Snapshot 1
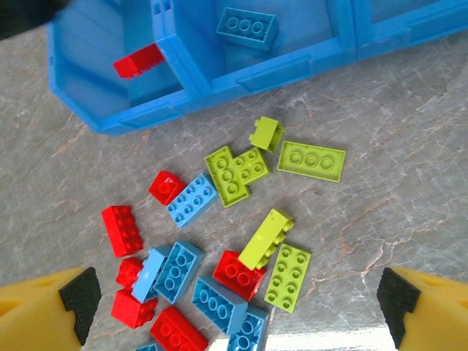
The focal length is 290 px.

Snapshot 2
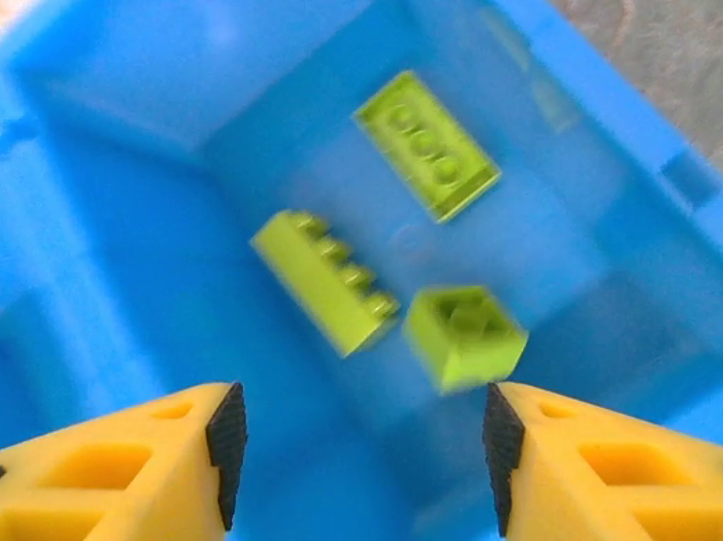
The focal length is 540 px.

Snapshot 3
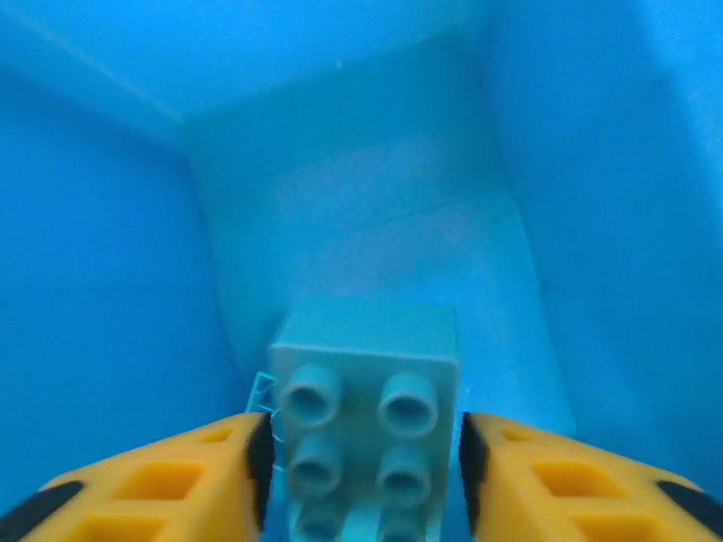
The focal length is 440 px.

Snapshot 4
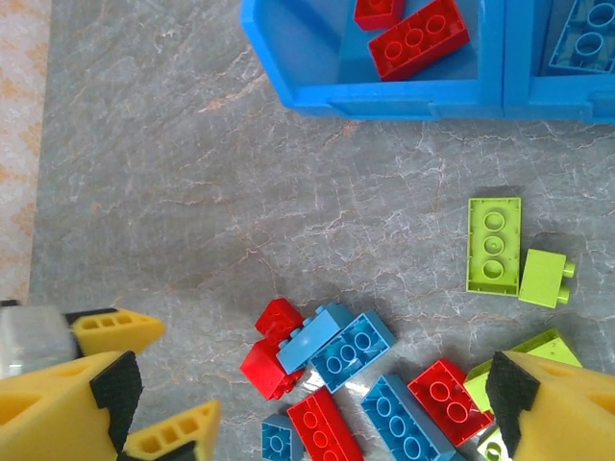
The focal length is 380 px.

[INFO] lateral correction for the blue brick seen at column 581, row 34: right
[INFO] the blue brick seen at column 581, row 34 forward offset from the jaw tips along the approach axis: 186 mm
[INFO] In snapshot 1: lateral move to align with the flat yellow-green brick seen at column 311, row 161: 76 mm to the right
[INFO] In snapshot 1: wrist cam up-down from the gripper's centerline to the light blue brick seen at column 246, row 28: 79 mm up
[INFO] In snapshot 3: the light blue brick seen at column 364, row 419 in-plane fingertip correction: 1 mm to the left / 11 mm up
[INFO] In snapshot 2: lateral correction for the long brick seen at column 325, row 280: 15 mm to the left
